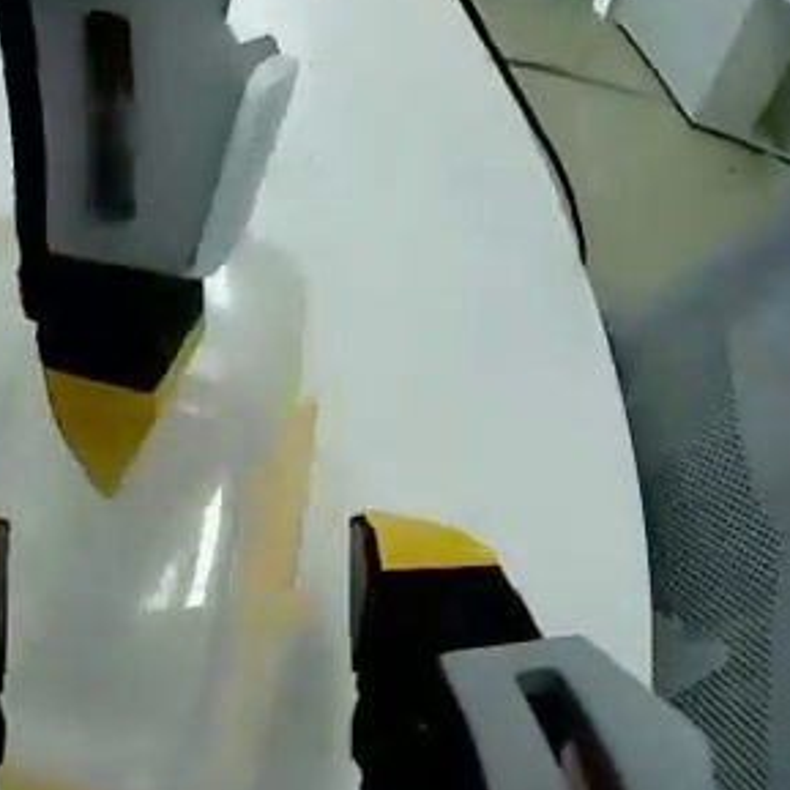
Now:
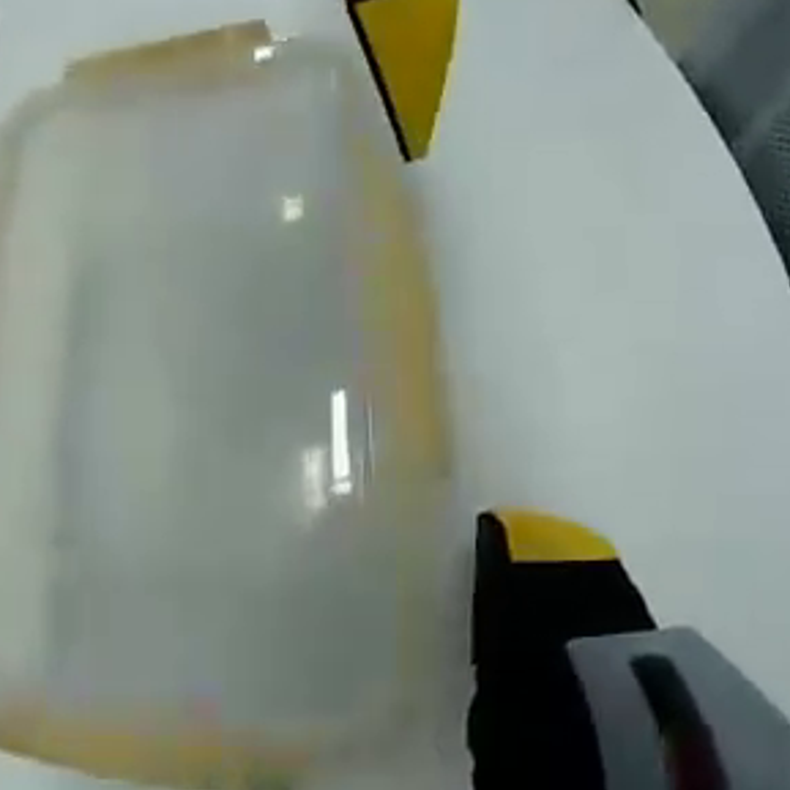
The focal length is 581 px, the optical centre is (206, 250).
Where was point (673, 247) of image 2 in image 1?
[531, 468]
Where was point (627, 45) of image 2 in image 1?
[555, 278]
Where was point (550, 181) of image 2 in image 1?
[441, 391]
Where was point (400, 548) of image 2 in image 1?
[240, 653]
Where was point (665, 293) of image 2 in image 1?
[512, 504]
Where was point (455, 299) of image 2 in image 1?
[333, 469]
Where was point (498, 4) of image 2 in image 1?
[449, 221]
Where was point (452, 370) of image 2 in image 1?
[315, 525]
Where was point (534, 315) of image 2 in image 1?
[395, 498]
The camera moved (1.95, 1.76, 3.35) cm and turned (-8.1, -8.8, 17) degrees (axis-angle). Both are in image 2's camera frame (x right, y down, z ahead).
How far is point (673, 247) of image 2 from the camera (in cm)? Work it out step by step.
Match in image 1: (531, 468)
Lens distortion: too large to triangulate
Depth ≈ 15.9 cm
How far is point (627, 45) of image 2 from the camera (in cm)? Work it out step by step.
Match in image 1: (555, 278)
Lens distortion: too large to triangulate
Depth ≈ 20.4 cm
